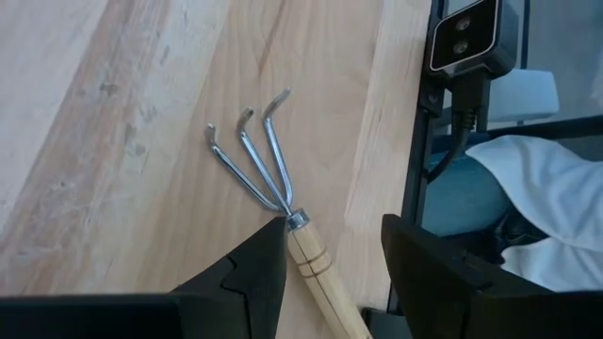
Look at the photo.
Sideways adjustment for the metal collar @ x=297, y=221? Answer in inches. 0.5 left
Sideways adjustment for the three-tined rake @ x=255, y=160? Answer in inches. 1.4 left
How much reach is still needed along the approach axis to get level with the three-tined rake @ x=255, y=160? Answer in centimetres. 4.9
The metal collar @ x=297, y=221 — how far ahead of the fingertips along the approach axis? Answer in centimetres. 3.4
